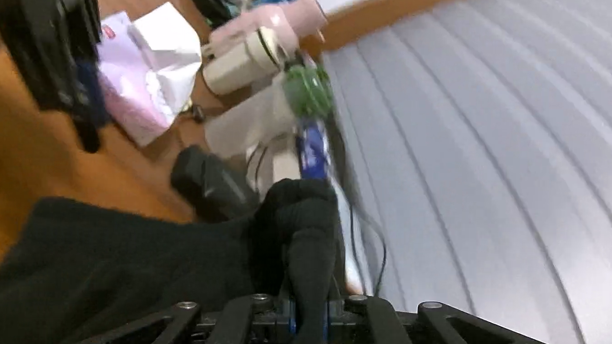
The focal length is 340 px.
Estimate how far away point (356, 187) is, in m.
0.56
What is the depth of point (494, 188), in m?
0.45
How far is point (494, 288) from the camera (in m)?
0.37
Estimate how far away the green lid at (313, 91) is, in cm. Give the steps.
Physical size: about 7.1 cm
Opposite edges: (284, 90), (332, 92)
Apparent size = sqrt((332 - 284)^2 + (92 - 90)^2) = 48 px
Distance from the camera = focal length * physical size / apparent size = 340 * 7.1 / 48 = 50.3 cm
